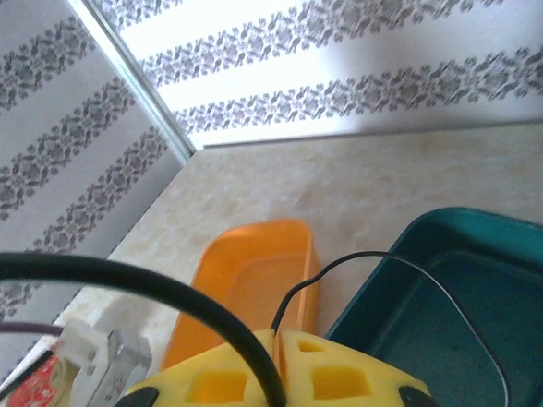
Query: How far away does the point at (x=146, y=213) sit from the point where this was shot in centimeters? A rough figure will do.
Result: Roughly 79cm from the viewpoint.
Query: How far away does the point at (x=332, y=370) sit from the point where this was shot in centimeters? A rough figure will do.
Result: Roughly 7cm from the viewpoint.
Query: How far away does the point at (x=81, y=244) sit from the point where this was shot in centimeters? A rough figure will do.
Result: Roughly 75cm from the viewpoint.
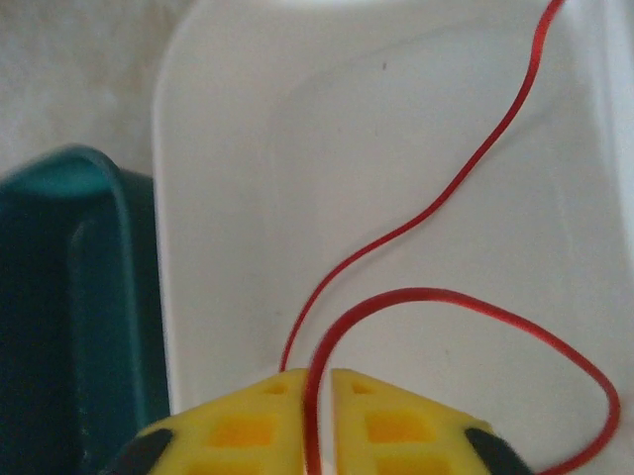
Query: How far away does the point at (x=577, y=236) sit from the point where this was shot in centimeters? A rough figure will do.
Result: Roughly 14cm from the viewpoint.
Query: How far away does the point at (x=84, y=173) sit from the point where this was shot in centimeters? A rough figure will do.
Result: Roughly 24cm from the viewpoint.
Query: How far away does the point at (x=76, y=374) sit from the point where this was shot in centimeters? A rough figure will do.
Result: Roughly 29cm from the viewpoint.
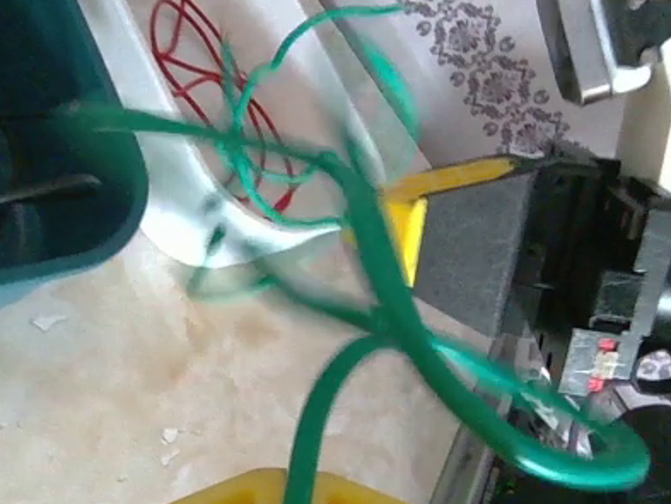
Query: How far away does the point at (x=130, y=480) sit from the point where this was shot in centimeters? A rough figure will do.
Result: Roughly 26cm from the viewpoint.
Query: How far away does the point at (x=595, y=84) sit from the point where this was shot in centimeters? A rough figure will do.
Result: Roughly 22cm from the viewpoint.
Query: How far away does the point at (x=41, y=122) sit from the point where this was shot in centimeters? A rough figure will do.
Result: Roughly 27cm from the viewpoint.
